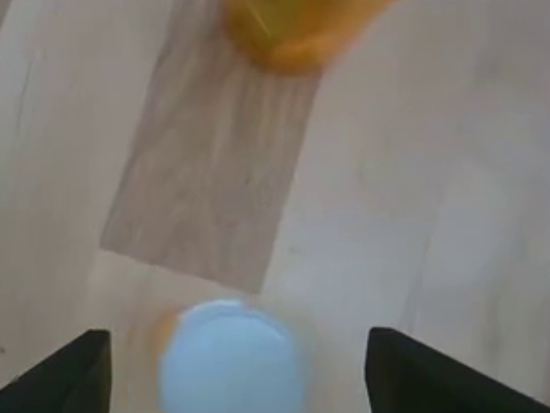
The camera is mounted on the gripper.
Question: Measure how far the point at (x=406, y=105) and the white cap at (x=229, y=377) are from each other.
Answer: About 4.7 inches

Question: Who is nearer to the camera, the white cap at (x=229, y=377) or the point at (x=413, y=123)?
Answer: The white cap at (x=229, y=377)

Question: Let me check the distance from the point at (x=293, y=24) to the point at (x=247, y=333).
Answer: About 3.3 inches

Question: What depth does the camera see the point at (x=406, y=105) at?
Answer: About 7.4 inches

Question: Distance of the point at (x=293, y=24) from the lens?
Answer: About 5.9 inches

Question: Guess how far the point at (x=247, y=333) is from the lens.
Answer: About 3.7 inches

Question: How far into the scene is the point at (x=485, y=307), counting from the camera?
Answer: About 7.3 inches

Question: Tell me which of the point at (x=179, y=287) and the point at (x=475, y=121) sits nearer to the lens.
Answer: The point at (x=179, y=287)

